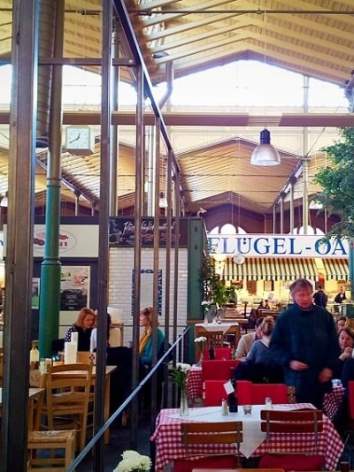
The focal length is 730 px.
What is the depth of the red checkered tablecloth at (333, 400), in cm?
687.9
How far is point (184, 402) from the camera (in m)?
5.40
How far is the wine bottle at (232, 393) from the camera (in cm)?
541.0
